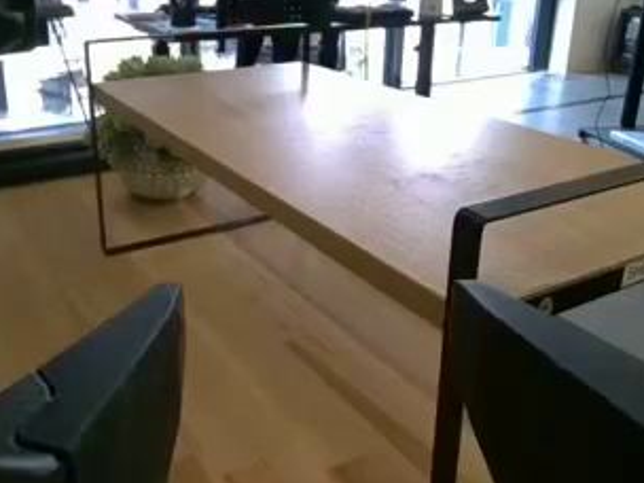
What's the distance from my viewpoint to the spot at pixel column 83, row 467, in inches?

Around 2.4 in

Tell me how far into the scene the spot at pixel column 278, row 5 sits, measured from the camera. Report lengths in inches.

Around 95.1 in

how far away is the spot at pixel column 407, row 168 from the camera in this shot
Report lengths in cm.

Around 34.8 cm

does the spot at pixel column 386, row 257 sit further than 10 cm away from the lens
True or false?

True

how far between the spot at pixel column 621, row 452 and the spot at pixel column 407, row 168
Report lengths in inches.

Around 11.3 in

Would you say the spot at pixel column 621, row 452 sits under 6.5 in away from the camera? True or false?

True

